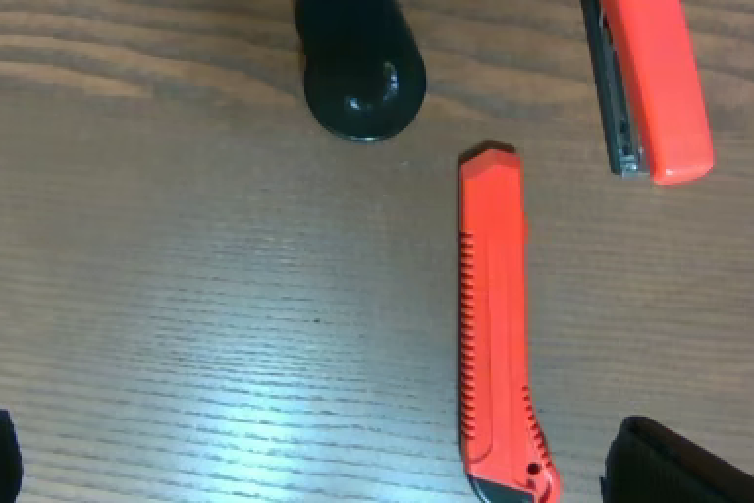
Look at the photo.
What distance is the orange snap-off utility knife near (x=511, y=468) from the camera at? Roughly is fine. Tell me briefly. Answer: 25 cm, roughly.
Up or down in my own frame, to aim at the orange snap-off utility knife near (x=511, y=468)? Tell me briefly. Answer: Down, in the camera frame.
What lateral correction lines the TCP up with the orange snap-off utility knife near (x=511, y=468)? Roughly is fine. Tell me briefly. Answer: Best guess: 8 cm to the right.
